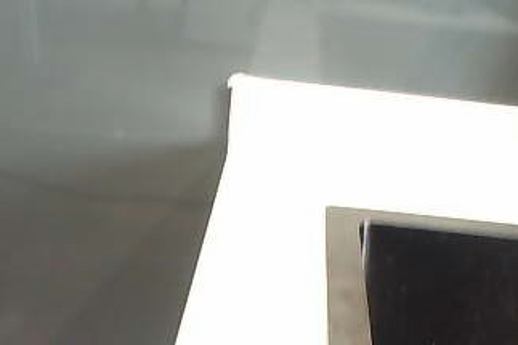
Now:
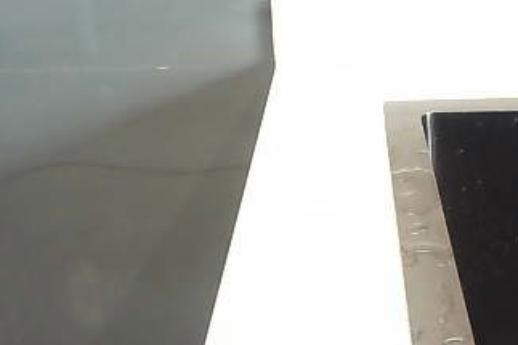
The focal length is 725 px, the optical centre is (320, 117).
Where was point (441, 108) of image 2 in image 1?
[378, 219]
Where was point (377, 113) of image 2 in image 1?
[319, 216]
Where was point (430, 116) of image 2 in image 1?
[367, 225]
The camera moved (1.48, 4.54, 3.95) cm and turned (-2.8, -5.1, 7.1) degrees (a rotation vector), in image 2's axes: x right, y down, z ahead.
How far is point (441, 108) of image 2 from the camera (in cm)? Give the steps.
Same point in image 1: (378, 219)
Lens distortion: small
With the camera's turn undone = (378, 219) rotated by (2.8, 5.1, -7.1) degrees = (453, 172)
Shift in y = 172 - 108 = 64 px
Pixels from centre = 172 - 117 = 55 px
Depth = (focal length * move down - pixels from centre * move ahead) / shift = (725 * 4.54 - 55 * 3.95) / 64 = (3291.5 - 217.25) / 64 = 3074.25 / 64 = 48.0 cm
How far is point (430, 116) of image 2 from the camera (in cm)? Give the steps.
Same point in image 1: (367, 225)
Lens distortion: small
With the camera's turn undone = (367, 225) rotated by (2.8, 5.1, -7.1) degrees = (443, 179)
Shift in y = 179 - 116 = 63 px
Pixels from centre = 179 - 117 = 62 px
Depth = (focal length * move down - pixels from centre * move ahead) / shift = (725 * 4.54 - 62 * 3.95) / 63 = (3291.5 - 244.9) / 63 = 3046.6 / 63 = 48.4 cm
